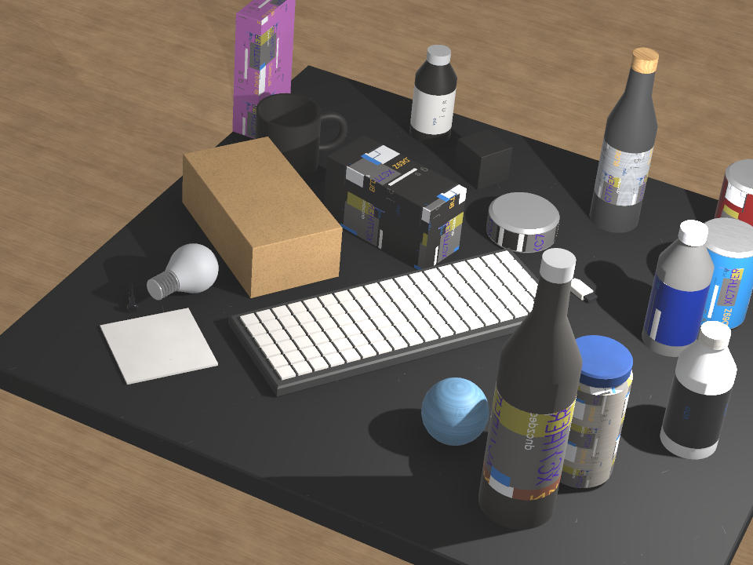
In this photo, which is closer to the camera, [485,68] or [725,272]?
[725,272]

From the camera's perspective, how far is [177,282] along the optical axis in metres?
1.892

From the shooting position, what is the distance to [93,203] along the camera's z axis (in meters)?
3.233

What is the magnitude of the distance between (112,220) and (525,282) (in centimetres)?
139.8

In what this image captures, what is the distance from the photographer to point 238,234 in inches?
75.51

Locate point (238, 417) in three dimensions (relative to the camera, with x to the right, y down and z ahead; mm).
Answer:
(-143, 139, 1773)

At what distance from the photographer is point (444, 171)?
7.110 ft

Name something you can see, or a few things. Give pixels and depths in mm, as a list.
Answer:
- bottle [627,150]: 2018 mm
- keyboard [387,321]: 1890 mm

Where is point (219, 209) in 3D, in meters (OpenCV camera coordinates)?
(-0.179, -0.083, 1.957)

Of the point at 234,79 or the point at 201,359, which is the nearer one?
the point at 201,359

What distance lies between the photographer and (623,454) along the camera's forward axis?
177.2 cm

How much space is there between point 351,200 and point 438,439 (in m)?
0.388

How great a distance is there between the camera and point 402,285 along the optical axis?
6.379 ft

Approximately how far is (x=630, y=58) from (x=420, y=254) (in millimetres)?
1975

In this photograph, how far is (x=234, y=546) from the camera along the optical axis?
2.562 meters

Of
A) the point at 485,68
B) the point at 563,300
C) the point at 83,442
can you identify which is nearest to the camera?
the point at 563,300

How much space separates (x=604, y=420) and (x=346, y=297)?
1.234 feet

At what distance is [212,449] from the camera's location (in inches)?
68.17
